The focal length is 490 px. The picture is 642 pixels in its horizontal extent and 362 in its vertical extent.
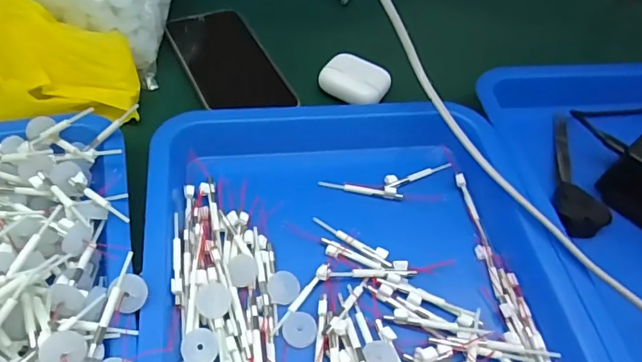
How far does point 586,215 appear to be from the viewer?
360 mm

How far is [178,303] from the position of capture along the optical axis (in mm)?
289

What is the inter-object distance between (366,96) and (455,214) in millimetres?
128

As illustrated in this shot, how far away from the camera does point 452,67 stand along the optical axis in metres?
0.713

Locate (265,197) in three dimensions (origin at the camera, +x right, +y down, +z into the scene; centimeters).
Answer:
(-4.1, 1.2, 36.1)

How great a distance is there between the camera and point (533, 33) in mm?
678

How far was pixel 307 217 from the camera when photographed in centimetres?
35.8

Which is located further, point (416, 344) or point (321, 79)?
point (321, 79)

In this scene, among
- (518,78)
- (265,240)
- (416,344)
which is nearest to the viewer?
(416,344)

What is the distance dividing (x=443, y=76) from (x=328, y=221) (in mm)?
437

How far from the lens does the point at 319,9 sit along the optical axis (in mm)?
526

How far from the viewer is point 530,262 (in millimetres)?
334

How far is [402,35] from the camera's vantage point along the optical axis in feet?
1.241

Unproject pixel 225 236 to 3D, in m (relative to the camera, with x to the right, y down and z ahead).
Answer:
(-0.066, 0.039, 0.336)

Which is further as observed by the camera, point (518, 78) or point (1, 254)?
point (518, 78)

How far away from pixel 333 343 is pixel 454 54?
516 millimetres

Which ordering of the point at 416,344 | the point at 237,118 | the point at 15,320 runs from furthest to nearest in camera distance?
the point at 237,118 → the point at 416,344 → the point at 15,320

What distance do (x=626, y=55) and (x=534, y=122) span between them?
10.73 inches

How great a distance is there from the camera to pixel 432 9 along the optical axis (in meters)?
0.691

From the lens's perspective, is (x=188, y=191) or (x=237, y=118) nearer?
(x=188, y=191)

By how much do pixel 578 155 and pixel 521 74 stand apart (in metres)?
0.081

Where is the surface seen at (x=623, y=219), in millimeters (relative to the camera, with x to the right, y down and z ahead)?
(226, 29, 389)

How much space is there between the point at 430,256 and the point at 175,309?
175 millimetres
